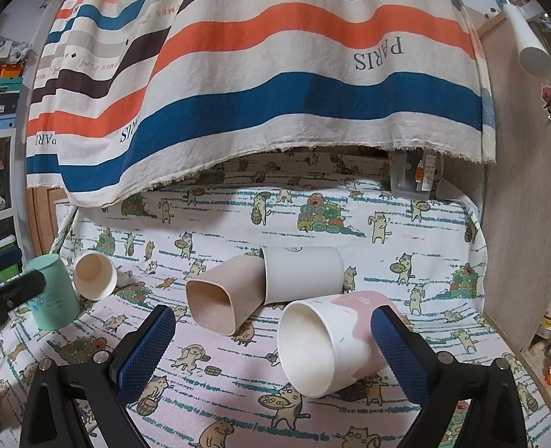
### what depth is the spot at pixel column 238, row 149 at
0.360 metres.

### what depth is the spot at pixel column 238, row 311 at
0.250 metres.

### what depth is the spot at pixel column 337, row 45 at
0.302 metres.

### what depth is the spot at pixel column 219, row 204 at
0.411 metres.

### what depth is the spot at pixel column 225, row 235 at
0.420 metres.

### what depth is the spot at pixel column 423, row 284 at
0.330 metres.

